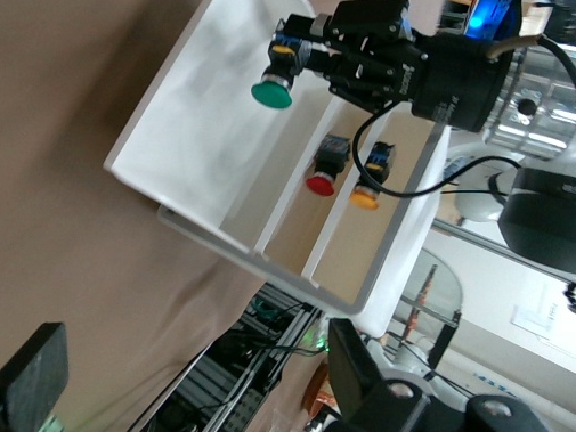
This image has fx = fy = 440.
For a straight-on approach to the green cap at (272,90), shift the end effector five centimetres to the right and eleven centimetres up.
By my estimate, the drawer at (191,113) is forty-seven centimetres from the camera.
The gap between the jaw tips and the red button at (322,185) is about forty-one centimetres.
Aligning the TCP with the drawer at (191,113) requires a shift to the left.
The green cap at (272,90) has a depth from the camera of forty-three centimetres.
